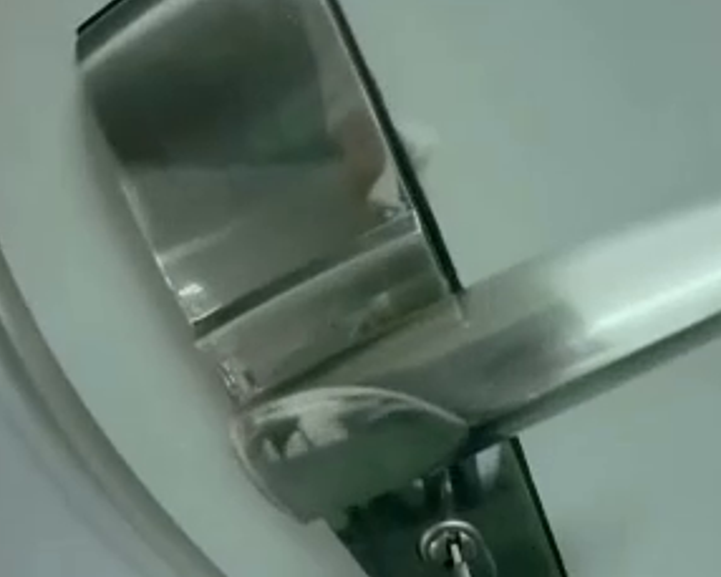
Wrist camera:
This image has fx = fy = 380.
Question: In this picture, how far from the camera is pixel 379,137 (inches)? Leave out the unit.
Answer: 3.8

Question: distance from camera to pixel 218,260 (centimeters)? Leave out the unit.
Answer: 10.1

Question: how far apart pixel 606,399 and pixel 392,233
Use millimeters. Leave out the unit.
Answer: 87

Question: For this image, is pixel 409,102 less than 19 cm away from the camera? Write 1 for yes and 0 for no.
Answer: 1

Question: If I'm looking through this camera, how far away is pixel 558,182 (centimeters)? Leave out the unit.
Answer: 10.2

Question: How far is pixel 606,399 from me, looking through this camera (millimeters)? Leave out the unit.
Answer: 104

